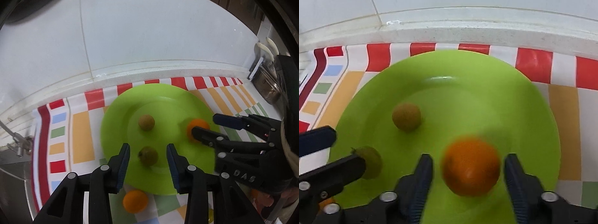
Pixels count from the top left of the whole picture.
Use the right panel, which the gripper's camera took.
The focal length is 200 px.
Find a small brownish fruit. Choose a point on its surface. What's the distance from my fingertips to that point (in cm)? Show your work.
Where the fingertips would meet: pixel (470, 160), depth ~ 12.9 cm
Small brownish fruit: pixel (405, 116), depth ~ 17.5 cm
Ahead = object depth - fingertip depth = 17.5 - 12.9 = 4.6 cm
Right of the fingertips ~ -5.9 cm
Down from the fingertips ~ -2.7 cm
Straight-line distance = sqrt(ahead**2 + right**2 + down**2) = sqrt(4.6**2 + (-5.9)**2 + (-2.7)**2) = 8.0 cm
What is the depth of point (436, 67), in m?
0.217
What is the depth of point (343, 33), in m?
0.250
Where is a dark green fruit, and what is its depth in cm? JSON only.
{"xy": [371, 158], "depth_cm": 15.0}
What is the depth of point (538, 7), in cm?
19.4
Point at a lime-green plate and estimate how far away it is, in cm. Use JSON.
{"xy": [530, 109], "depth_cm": 17.6}
